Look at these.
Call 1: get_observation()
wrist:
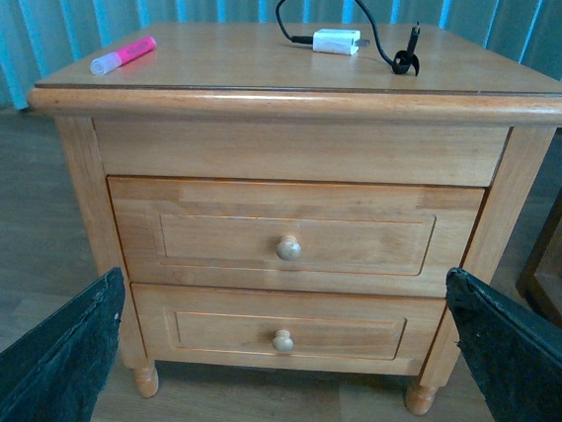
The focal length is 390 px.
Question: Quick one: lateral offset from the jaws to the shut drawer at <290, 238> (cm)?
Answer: 3.7 cm to the right.

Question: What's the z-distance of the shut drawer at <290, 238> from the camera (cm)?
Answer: 40.5 cm.

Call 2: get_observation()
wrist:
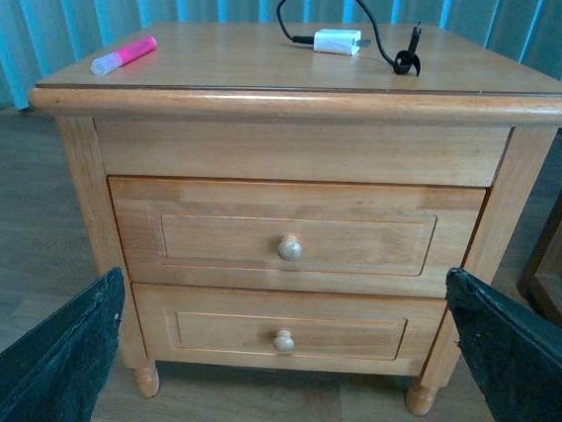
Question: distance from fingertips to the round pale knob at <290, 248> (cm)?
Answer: 30.0 cm.

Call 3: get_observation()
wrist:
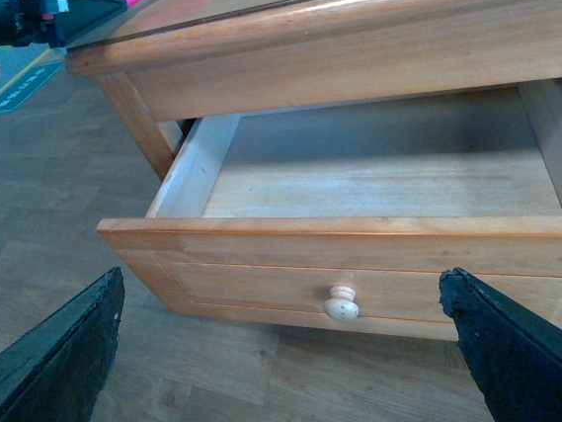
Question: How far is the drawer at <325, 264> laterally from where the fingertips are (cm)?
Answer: 4.5 cm to the right.

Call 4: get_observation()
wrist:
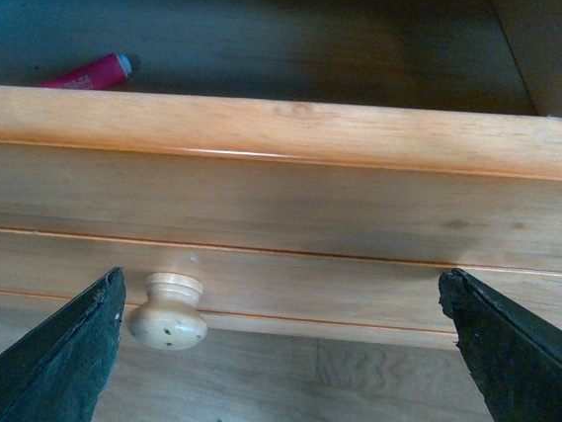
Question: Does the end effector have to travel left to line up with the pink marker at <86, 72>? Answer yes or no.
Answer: Yes.

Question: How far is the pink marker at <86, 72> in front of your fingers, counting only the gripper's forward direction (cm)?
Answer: 15.1 cm.

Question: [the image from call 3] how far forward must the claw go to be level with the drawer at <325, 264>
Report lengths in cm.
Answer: 12.9 cm.

